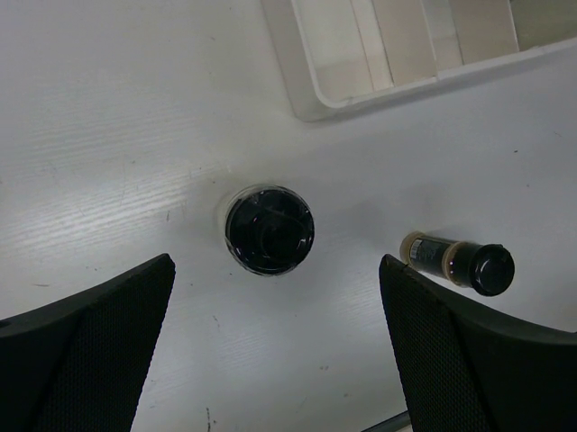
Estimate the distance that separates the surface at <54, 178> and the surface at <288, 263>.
around 21.1 centimeters
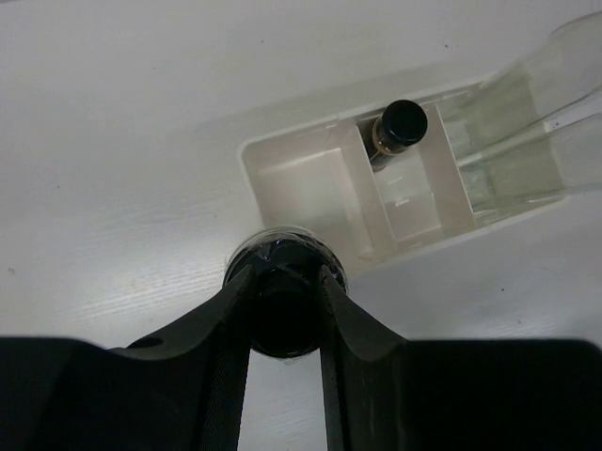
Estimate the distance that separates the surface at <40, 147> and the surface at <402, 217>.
around 39.8 centimeters
